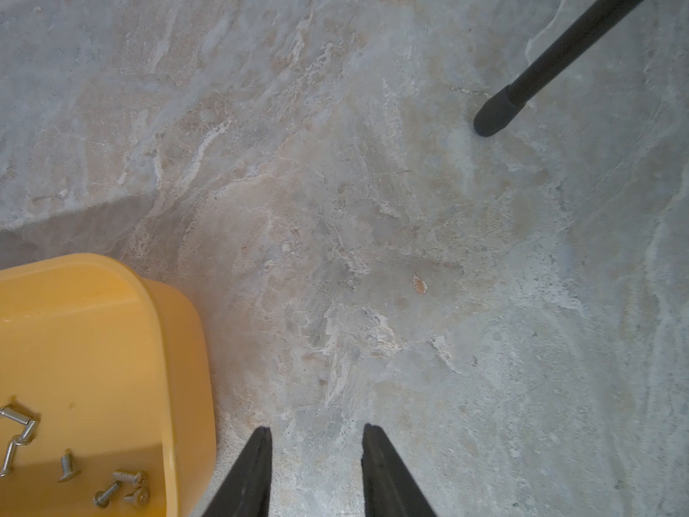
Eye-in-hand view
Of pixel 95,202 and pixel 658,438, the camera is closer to pixel 658,438.
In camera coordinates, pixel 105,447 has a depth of 18.9 centimeters.
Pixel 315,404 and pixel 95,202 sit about 23.0 centimeters from each other.
